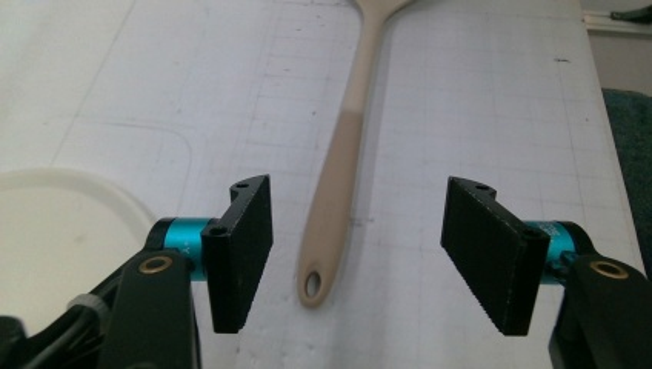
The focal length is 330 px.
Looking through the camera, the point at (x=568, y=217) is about 19.9 centimeters away.
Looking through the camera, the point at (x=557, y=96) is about 23.3 centimeters away.
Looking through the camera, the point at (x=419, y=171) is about 21.5 centimeters away.
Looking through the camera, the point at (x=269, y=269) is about 19.5 centimeters away.
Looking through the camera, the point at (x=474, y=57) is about 25.0 centimeters away.
